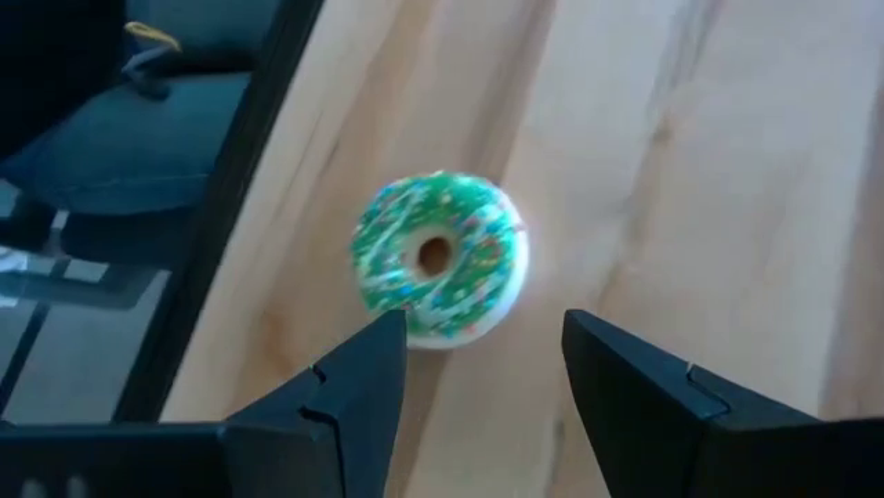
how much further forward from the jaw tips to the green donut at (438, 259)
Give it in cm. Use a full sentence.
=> The axial distance from the jaws to the green donut at (438, 259) is 2.0 centimeters.
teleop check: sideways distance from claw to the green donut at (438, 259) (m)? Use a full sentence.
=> Relative to the jaws, the side-to-side position of the green donut at (438, 259) is 0.014 meters left.
